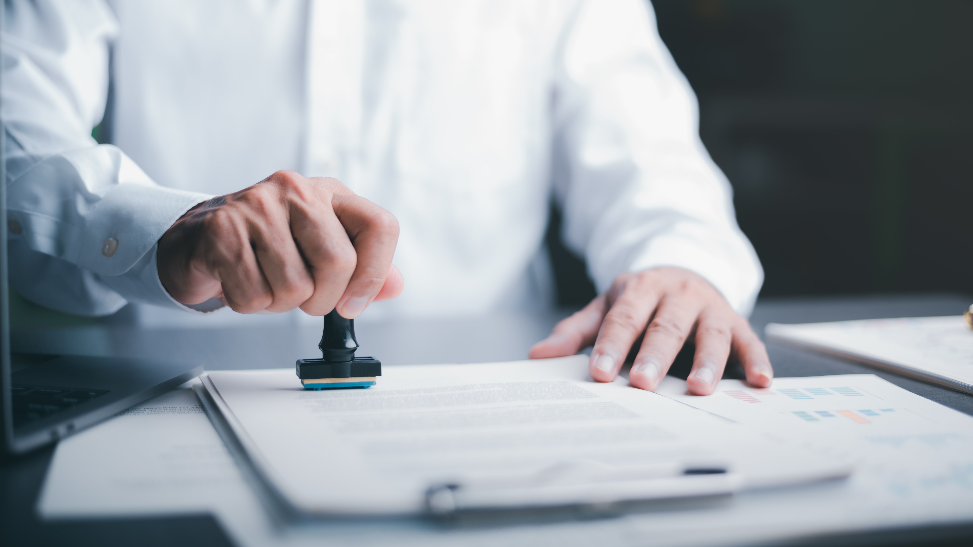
How far do you reckon pixel x=27, y=14 is from the shirt cuff seen at x=709, y=268 (inches)? No need to be exact. Tell me briefly. About 23 inches apart.
How far do you reckon the black rubber stamp seen at x=339, y=359 is from the white paper document seen at x=494, y=438 (inches)? No need to be exact. Tell me briefly. About 4 inches apart.
How far do you reckon pixel x=498, y=49 is from pixel x=371, y=223 (inches)? No need to be exact. Tell me briefly. About 18 inches apart.
Identify the one closer to the camera: the shirt cuff seen at x=709, y=268 or the black rubber stamp. Tell me briefly. The black rubber stamp, I think.
For this photo, is the white paper document seen at x=494, y=438 or pixel x=251, y=300 closer to the camera? Tell me briefly. Closer: the white paper document seen at x=494, y=438
